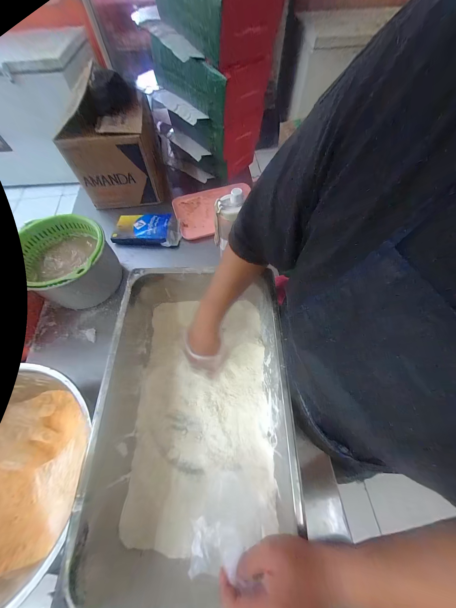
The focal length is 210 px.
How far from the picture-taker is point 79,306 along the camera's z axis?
0.58 meters

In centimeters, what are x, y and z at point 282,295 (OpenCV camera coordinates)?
(9.0, -1.4, 35.1)

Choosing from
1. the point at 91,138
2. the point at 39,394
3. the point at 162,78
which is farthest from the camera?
the point at 162,78

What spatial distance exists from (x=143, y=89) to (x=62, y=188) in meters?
1.92

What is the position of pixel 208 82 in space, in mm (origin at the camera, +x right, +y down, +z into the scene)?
(-52, -600, 577)

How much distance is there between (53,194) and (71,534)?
2658 mm

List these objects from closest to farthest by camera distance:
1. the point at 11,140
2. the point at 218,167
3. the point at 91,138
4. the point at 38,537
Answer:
the point at 38,537 < the point at 91,138 < the point at 218,167 < the point at 11,140

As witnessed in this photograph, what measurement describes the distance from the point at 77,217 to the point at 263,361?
59.4cm

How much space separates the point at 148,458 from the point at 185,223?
0.67 m

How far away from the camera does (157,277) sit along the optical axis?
0.49m

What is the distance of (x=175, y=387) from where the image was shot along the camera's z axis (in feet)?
1.64

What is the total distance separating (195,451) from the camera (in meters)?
0.45

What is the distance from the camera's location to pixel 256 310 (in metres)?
0.56

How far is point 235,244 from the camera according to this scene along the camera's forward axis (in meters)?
0.38

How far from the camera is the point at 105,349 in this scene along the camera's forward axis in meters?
0.56

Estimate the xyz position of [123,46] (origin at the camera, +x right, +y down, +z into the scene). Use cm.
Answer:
(-75.4, -185.3, 153.2)

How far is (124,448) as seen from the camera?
41.3cm

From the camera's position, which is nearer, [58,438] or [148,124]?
[58,438]

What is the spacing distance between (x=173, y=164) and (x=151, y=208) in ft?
0.75

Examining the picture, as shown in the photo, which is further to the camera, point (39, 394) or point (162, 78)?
point (162, 78)

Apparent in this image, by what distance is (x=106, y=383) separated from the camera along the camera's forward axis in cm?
37.6

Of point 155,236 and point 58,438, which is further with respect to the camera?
point 155,236

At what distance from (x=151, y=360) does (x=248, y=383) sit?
0.24m
